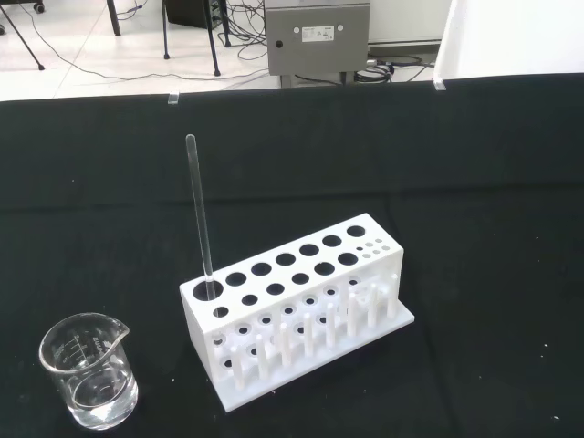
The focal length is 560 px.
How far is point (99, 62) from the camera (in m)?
2.708
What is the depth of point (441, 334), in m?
0.620
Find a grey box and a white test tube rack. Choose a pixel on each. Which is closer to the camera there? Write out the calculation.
Grey box: at (317, 36), depth ≈ 224.2 cm
White test tube rack: at (300, 307), depth ≈ 57.7 cm
Depths: 57.7 < 224.2
Answer: white test tube rack
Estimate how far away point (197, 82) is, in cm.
253.7
